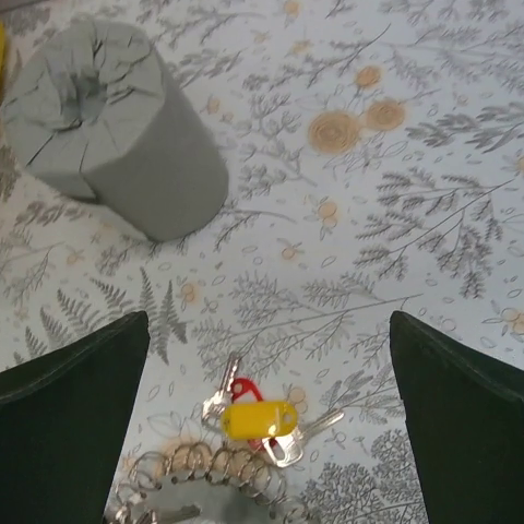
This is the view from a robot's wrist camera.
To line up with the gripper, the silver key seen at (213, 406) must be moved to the right in this image.
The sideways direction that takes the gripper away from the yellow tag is right.
